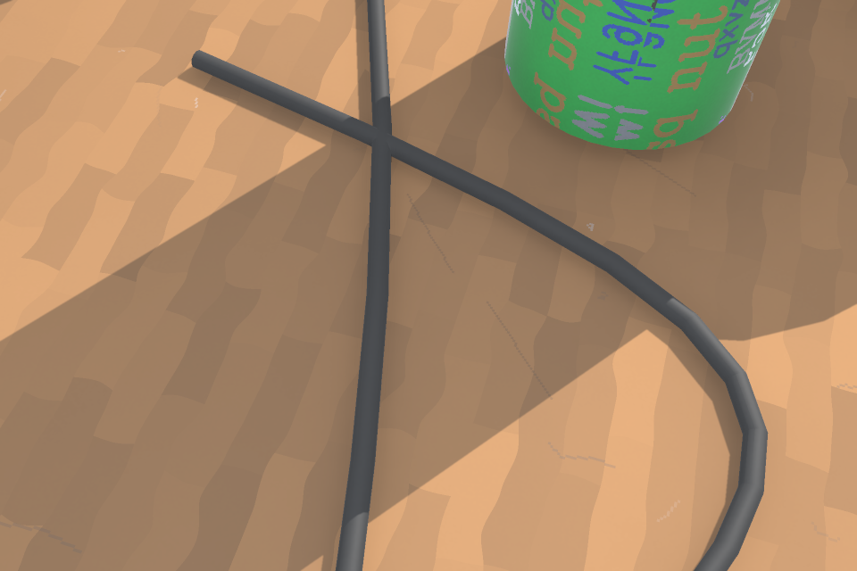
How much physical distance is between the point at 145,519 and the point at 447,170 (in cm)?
10.7

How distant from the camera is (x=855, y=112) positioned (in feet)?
0.830

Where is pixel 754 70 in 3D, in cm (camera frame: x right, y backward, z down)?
(9.3, -26.1, -6.1)

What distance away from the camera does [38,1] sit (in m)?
0.263

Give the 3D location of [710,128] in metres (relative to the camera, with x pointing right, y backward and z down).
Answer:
(0.073, -0.236, -0.041)

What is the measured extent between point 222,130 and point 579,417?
0.118m

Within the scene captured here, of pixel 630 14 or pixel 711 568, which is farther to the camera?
pixel 630 14

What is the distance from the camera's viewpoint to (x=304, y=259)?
216 millimetres

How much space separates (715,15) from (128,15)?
16.2 cm

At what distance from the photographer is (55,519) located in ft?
0.585

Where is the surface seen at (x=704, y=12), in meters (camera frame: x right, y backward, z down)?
(0.060, -0.198, -0.059)

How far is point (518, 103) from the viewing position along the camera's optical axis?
24.9 cm

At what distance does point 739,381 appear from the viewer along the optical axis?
19.7cm

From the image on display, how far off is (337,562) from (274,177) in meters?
0.100

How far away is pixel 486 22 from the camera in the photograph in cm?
26.7

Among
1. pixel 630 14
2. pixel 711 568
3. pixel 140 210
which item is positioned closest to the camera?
pixel 711 568

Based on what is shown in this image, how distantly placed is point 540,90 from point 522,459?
0.314ft

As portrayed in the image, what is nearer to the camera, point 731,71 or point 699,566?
point 699,566

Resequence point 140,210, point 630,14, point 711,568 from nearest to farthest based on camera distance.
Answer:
point 711,568
point 630,14
point 140,210

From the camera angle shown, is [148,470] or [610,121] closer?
[148,470]

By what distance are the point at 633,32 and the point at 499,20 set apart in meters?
0.072

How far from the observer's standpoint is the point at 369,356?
0.645 feet

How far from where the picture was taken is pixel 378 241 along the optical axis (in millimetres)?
214
